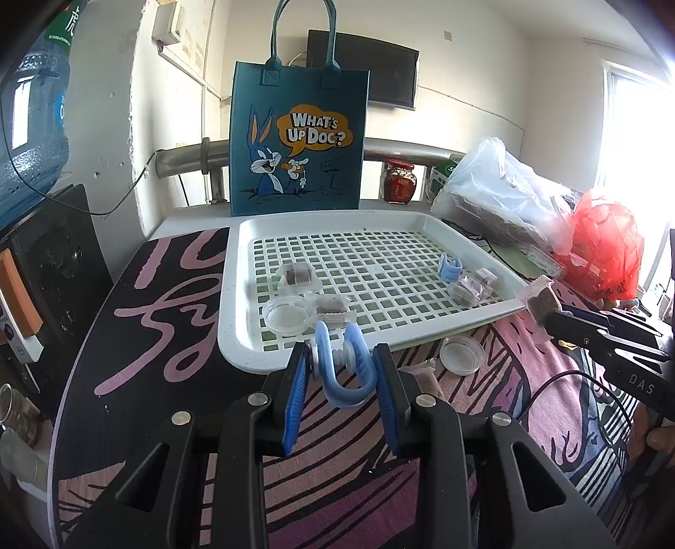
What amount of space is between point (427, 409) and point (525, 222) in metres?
0.501

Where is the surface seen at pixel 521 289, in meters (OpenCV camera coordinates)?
(0.211, 0.007, 0.246)

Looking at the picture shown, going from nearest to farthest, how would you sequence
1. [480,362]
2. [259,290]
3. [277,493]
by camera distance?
[277,493]
[480,362]
[259,290]

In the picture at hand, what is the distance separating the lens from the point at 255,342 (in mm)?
188

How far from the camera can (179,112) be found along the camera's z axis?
19.04 inches

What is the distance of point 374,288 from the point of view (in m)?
0.261

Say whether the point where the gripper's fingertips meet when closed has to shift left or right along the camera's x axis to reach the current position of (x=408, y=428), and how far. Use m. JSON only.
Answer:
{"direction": "right", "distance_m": 0.021}

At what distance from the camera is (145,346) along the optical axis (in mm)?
176

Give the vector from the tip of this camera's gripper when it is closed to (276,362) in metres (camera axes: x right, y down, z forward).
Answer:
(-0.037, 0.012, 0.015)

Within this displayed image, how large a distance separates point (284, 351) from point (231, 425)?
9.1 centimetres

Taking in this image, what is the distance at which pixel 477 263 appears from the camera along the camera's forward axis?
0.311 metres

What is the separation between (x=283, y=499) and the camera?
104 mm

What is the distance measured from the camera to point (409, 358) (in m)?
0.201

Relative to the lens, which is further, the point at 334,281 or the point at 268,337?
the point at 334,281

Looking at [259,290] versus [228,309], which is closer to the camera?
[228,309]

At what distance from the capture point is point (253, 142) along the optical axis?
0.395 m

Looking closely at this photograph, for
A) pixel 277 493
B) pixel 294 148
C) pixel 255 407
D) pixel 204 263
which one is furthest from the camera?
pixel 294 148

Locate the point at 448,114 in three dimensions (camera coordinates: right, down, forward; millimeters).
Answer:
(820, -1266, 1523)

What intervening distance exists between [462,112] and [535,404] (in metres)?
2.137

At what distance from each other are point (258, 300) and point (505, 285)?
0.911 feet

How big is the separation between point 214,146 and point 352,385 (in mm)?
509

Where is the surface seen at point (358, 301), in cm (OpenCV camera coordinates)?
(1.8, 1.7, 24.0)

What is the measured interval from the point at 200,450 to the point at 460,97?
2252 mm

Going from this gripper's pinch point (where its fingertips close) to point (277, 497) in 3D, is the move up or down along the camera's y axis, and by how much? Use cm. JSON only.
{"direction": "down", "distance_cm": 8.3}

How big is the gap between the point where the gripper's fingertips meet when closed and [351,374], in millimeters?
63

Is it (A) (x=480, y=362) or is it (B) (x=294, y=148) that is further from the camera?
(B) (x=294, y=148)

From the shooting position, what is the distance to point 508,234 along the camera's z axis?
408mm
